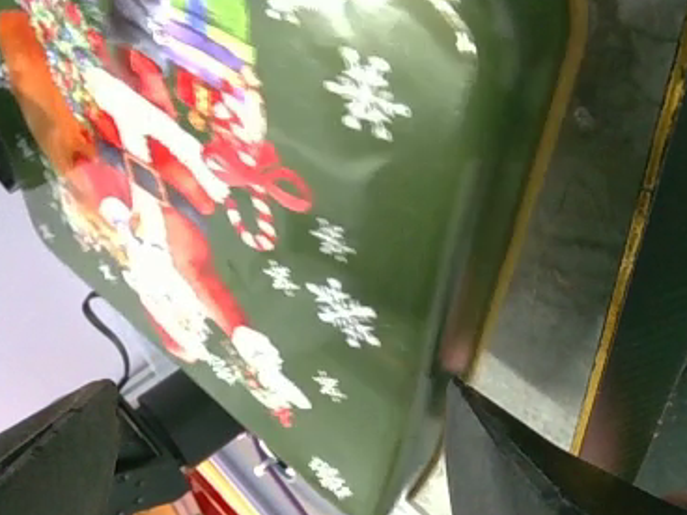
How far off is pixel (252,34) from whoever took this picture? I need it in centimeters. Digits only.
12.1
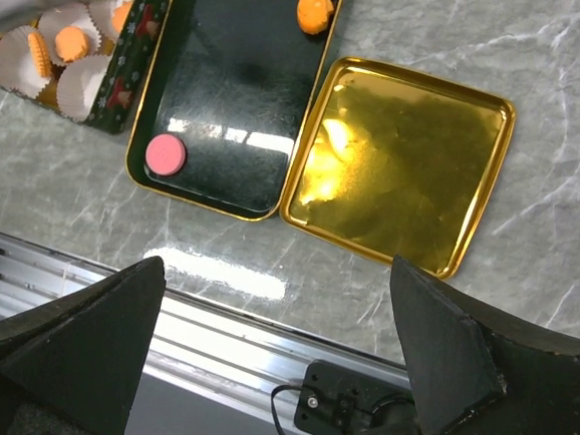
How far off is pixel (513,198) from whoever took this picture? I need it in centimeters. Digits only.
35.4
